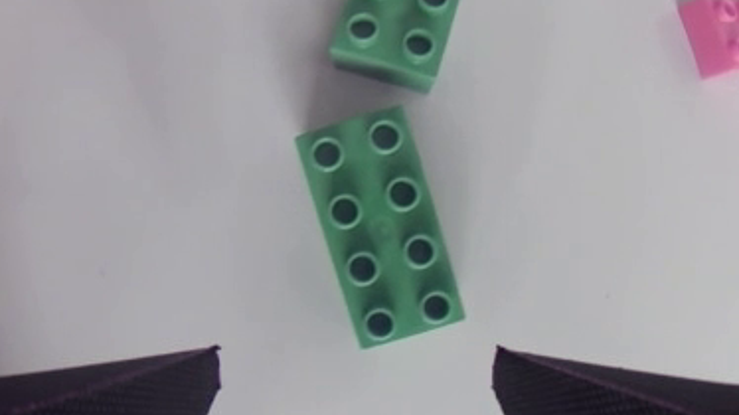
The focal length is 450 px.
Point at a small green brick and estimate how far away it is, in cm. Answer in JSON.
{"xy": [360, 155], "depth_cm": 11.8}
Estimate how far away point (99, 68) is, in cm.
13.7
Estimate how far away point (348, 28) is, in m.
0.113
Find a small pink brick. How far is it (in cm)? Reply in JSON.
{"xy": [720, 42], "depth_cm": 11.5}
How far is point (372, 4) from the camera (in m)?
0.115
